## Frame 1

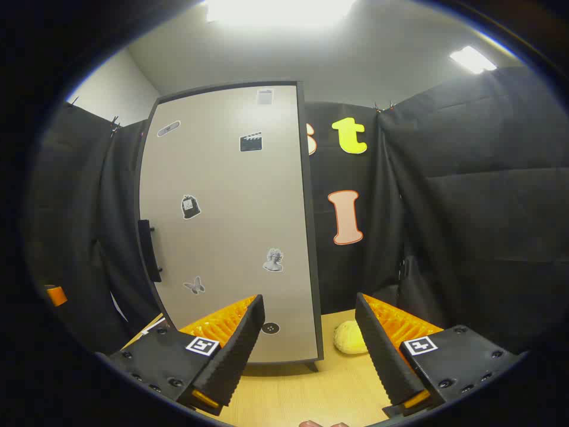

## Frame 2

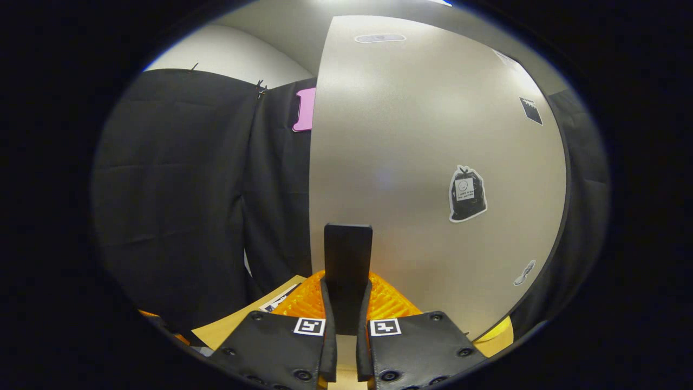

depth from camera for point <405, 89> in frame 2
Relative to the camera, point <405, 89> in frame 2 sits at a depth of 4.7 in.

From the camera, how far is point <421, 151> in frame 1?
Point <421, 151> in frame 1 lies at roughly 24.6 in from the camera.

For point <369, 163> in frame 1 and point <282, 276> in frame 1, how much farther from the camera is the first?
From the camera, point <369, 163> in frame 1 is more distant than point <282, 276> in frame 1 by 25.6 in.

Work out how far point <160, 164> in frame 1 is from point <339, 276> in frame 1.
The estimated distance from point <339, 276> in frame 1 to point <160, 164> in frame 1 is 43.8 in.

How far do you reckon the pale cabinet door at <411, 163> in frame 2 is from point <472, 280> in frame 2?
Measured point to point, the pale cabinet door at <411, 163> in frame 2 and point <472, 280> in frame 2 are 6.1 in apart.

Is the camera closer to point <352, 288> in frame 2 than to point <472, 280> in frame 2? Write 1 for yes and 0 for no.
1

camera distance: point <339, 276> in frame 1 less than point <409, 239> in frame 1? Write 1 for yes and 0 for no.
0

